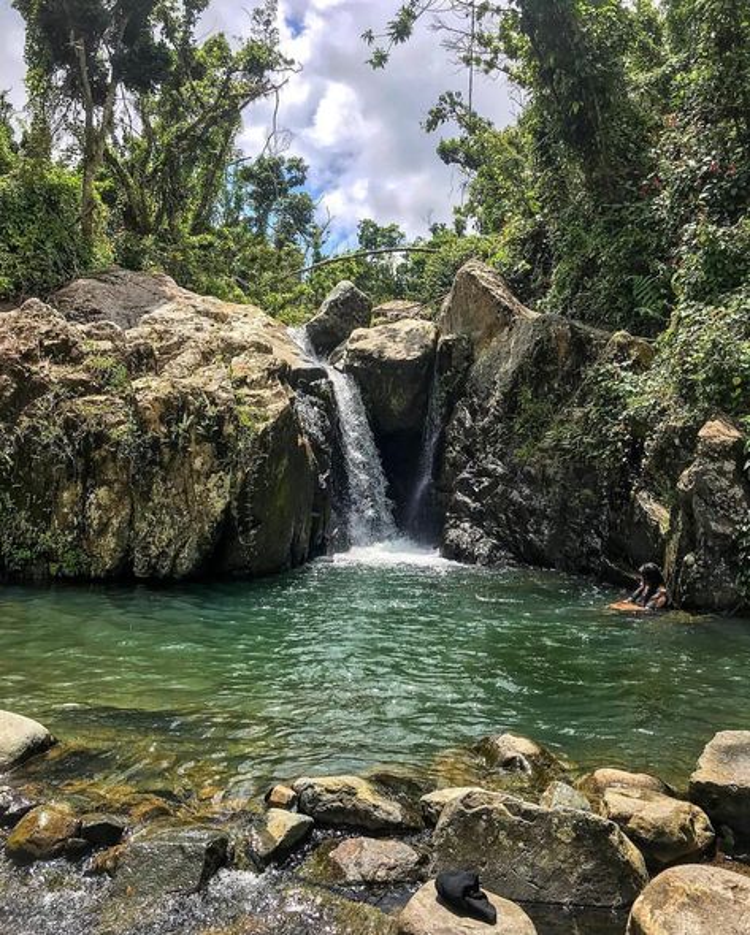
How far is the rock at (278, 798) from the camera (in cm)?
559.2
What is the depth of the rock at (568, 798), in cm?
536.1
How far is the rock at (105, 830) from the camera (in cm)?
500.0
